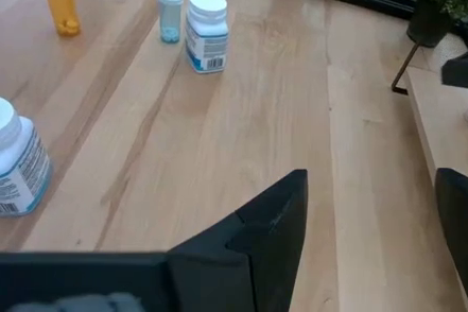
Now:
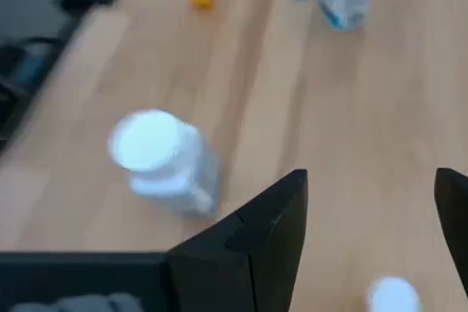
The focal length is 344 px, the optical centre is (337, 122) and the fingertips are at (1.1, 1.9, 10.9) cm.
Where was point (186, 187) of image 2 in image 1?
[5, 169]
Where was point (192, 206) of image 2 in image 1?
[8, 198]
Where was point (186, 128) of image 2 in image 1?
[23, 119]
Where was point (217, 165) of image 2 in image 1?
[48, 166]
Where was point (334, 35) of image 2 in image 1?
[195, 74]
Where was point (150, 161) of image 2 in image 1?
out of view
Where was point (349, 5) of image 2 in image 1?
[209, 51]
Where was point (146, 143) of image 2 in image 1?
out of view
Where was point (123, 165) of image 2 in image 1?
out of view
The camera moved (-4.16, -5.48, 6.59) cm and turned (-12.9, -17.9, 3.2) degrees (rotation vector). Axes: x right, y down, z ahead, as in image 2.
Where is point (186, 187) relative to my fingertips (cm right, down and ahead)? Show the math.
Match in image 1: (5, 169)
Lens distortion: small
With the camera's turn undone = (5, 169) rotated by (12.9, 17.9, -3.2) degrees = (171, 101)
Parallax in y = 101 − 187 = -86 px
Pixels from centre = 101 − 122 = -21 px
Depth = (focal length × move down − pixels from centre × move ahead) / parallax = (344 × (-5.48) − (-21) × 6.59) / (-86) = (-1885.12 − (-138.39)) / (-86) = -1746.73 / (-86) = 20.3 cm
Right of the camera = (x − centre x) × depth / focal length = (186 − 337) × 20.3 / 344 = -8.9 cm
Down from the camera = (y − centre y) × depth / focal length = (187 − 122) × 20.3 / 344 = 3.8 cm
Offset = (right, down, depth) − fingertips = (-8.9, 3.8, 20.3) − (1.1, 1.9, 10.9) = (-10.0, 1.9, 9.4) cm
Is that point where the fingertips would close? no
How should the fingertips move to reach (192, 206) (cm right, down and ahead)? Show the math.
Match in image 1: (8, 198)
Lens distortion: small
With the camera's turn undone = (8, 198) rotated by (12.9, 17.9, -3.2) degrees = (177, 124)
Parallax in y = 124 − 206 = -82 px
Pixels from centre = 124 − 122 = 2 px
Depth = (focal length × move down − pixels from centre × move ahead) / parallax = (344 × (-5.48) − 2 × 6.59) / (-82) = (-1885.12 − 13.18) / (-82) = -1898.3 / (-82) = 23.1 cm
Right of the camera = (x − centre x) × depth / focal length = (192 − 337) × 23.1 / 344 = -9.7 cm
Down from the camera = (y − centre y) × depth / focal length = (206 − 122) × 23.1 / 344 = 5.6 cm
Offset = (right, down, depth) − fingertips = (-9.7, 5.6, 23.1) − (1.1, 1.9, 10.9) = (-10.8, 3.7, 12.2) cm
Is that point where the fingertips would close? no
